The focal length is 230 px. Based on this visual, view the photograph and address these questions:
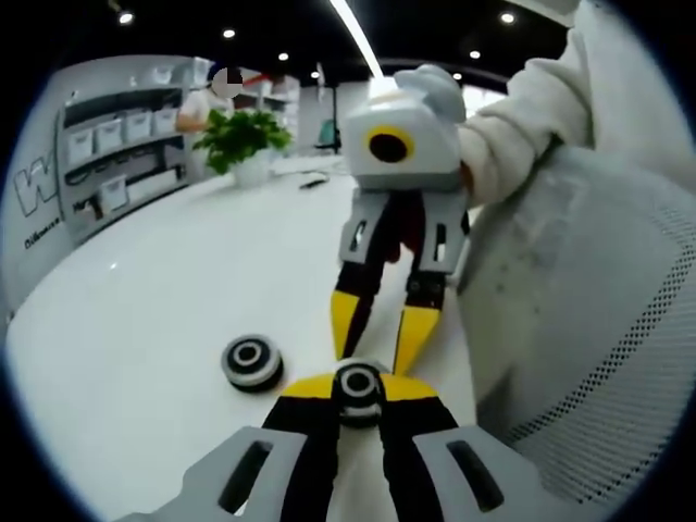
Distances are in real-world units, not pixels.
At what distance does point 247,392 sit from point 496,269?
257 mm

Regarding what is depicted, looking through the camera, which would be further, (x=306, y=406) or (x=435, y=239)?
(x=435, y=239)

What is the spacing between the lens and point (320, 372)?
14.6 cm

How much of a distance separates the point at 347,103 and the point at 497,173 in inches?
218.66

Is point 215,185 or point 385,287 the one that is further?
point 215,185

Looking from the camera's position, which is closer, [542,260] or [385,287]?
[542,260]

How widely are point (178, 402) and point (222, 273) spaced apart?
173 mm

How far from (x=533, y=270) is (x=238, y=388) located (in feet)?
0.84

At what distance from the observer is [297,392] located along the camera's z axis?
0.08 m

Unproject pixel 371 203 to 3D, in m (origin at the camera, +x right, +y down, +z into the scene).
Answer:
(0.012, -0.047, 0.169)

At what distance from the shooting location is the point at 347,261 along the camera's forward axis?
162 millimetres

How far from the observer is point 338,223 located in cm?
38.1

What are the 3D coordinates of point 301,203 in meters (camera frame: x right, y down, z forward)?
(-0.117, -0.139, 0.489)

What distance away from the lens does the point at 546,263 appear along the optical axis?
0.15m

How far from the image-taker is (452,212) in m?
0.14

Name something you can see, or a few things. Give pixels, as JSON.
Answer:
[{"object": "grey mesh chair", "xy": [588, 326]}]

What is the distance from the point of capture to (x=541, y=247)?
16.5 centimetres

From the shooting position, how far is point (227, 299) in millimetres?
210
